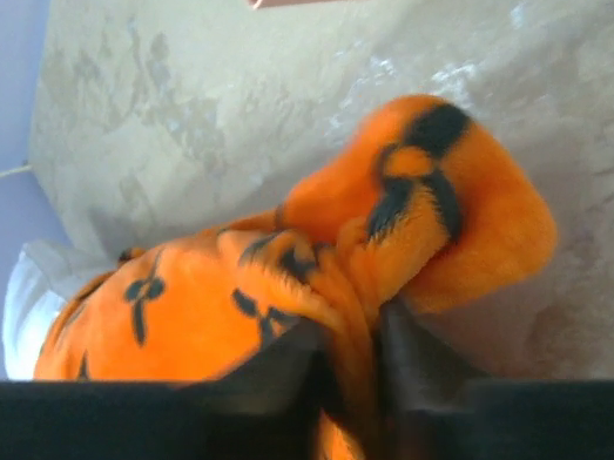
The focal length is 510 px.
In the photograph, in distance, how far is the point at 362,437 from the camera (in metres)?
0.105

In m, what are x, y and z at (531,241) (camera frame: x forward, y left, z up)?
(0.131, -0.060, -0.003)

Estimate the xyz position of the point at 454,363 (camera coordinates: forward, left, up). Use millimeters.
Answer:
(83, -25, -22)

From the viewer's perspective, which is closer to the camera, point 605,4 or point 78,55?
point 605,4

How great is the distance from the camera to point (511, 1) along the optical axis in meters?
0.244

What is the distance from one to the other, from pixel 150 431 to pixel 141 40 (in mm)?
550

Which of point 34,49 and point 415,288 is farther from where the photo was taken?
point 34,49

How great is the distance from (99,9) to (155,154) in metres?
0.159

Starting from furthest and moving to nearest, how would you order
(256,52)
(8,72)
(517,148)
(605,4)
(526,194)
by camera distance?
1. (8,72)
2. (256,52)
3. (517,148)
4. (605,4)
5. (526,194)

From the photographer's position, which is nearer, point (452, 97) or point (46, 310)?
point (452, 97)

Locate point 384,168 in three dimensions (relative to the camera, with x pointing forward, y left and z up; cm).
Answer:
(14.4, -2.2, 1.7)

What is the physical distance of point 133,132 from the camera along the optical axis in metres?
0.608

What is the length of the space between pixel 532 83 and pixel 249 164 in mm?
269

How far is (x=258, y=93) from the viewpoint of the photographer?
1.369 ft

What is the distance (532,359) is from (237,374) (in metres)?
0.280

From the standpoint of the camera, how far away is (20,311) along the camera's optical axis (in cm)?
65.2

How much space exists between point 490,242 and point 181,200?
19.13 inches

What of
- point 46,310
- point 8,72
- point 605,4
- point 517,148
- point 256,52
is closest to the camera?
point 605,4

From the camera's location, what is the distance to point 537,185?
26.7cm

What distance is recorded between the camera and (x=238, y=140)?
0.460m

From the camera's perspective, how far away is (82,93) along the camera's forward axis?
0.675m

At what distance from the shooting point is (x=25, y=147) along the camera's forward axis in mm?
963

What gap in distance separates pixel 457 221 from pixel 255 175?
0.341 m
